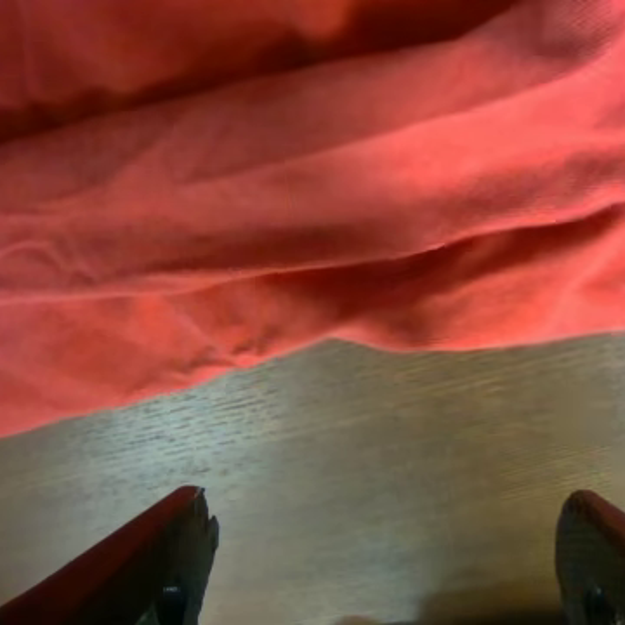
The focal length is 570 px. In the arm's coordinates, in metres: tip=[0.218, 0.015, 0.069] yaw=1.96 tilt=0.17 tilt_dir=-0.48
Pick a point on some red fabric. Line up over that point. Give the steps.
Red fabric: at (171, 188)
Going straight down, the gripper lands at: (415, 329)
Offset right in the image ≈ -0.068 m
Offset up in the image ≈ 0.030 m
Image right, in the arm's axes = (cos(yaw), sin(yaw)) = (cos(1.96), sin(1.96)) = (-0.379, 0.925)
Image up, in the arm's axes = (-sin(yaw), cos(yaw)) = (-0.925, -0.379)
Move = offset right × image right + offset up × image up = -0.068 × (-0.379, 0.925) + 0.030 × (-0.925, -0.379) = (-0.002, -0.074) m
Target = tip + move = (0.218, 0.015) + (-0.002, -0.074) = (0.216, -0.059) m
Distance to move = √((-0.002)² + (-0.074)²) = 0.074 m
Already lined up (within 0.02 m)? 0.074 ≥ 0.02, so no
